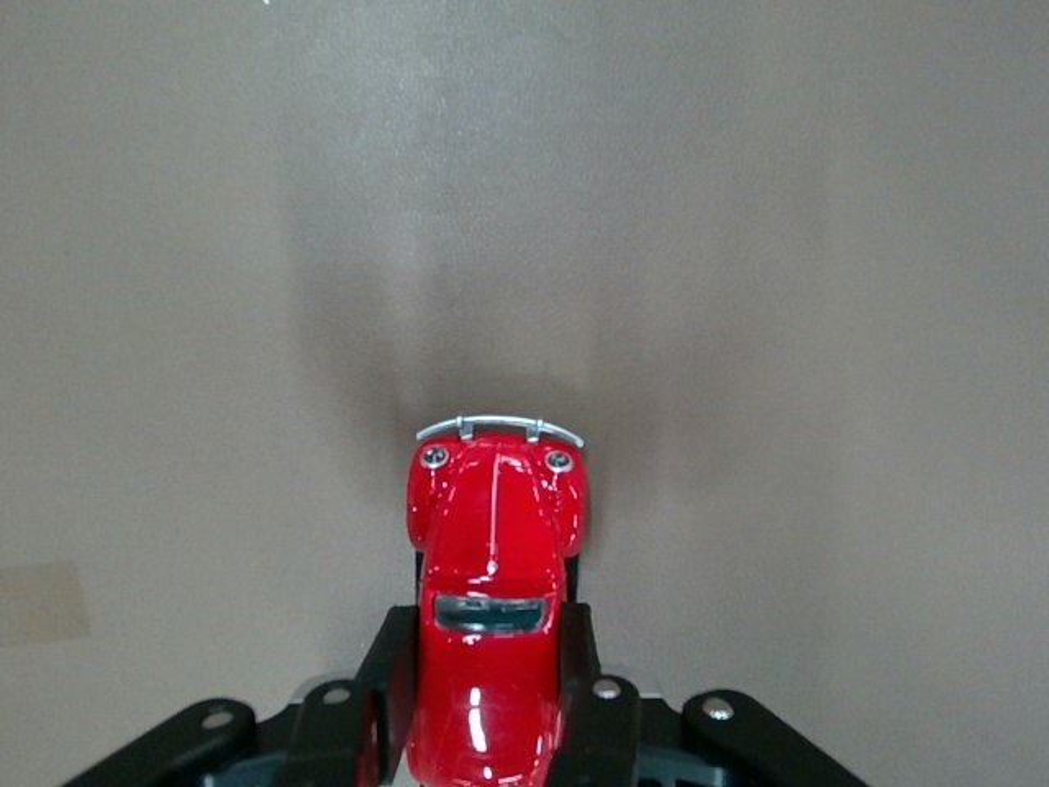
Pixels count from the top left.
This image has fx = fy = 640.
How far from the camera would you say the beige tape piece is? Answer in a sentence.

That's 176 mm.

